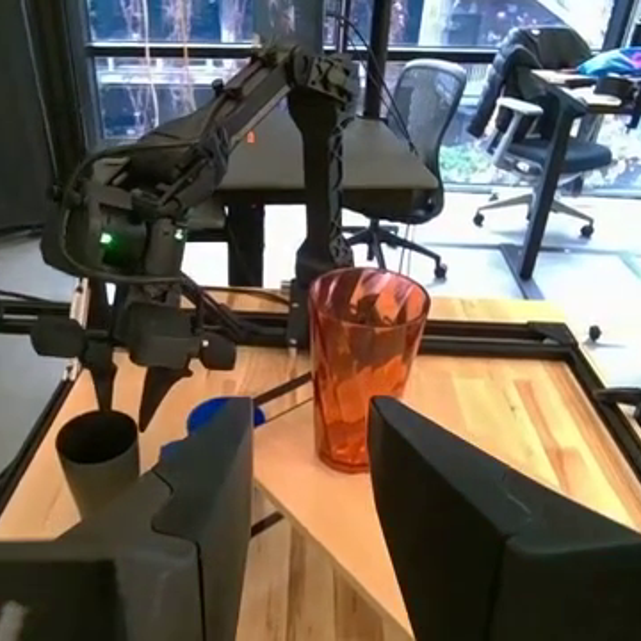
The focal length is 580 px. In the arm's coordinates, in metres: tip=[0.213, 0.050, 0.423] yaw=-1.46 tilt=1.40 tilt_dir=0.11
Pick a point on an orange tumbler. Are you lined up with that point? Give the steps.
Orange tumbler: pixel (367, 301)
Where the gripper would land if it went straight down: below the picture
Offset right in the picture ~ 0.074 m
Offset up in the picture ~ 0.330 m
Picture right, in the arm's axes = (cos(yaw), sin(yaw)) = (cos(-1.46), sin(-1.46)) = (0.111, -0.994)
Picture up, in the arm's axes = (-sin(yaw), cos(yaw)) = (0.994, 0.111)
Move = offset right * picture right + offset up * picture up = 0.074 * (0.111, -0.994) + 0.330 * (0.994, 0.111) = (0.336, -0.037) m
Goal = tip + move = (0.213, 0.050) + (0.336, -0.037) = (0.549, 0.013) m
Distance to move = sqrt(0.336**2 + (-0.037)**2) = 0.338 m
Lined up (within 0.02 m)? 0.338 >= 0.02, so no
